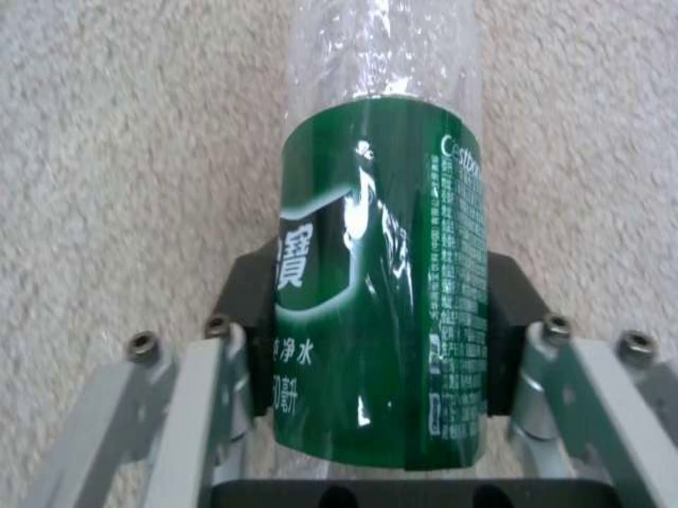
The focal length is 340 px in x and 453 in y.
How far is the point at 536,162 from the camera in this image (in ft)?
0.516

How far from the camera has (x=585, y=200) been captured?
16.0 cm

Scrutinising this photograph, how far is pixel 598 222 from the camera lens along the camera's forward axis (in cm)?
15.9

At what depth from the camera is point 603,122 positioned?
0.166 meters

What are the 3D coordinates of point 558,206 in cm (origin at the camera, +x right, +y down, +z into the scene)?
(9.9, -1.7, 15.7)

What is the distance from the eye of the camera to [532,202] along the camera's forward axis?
0.504ft

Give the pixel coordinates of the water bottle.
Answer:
(381, 283)

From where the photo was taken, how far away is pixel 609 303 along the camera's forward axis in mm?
153

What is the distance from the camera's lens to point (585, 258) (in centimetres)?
15.5

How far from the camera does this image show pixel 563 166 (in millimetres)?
160
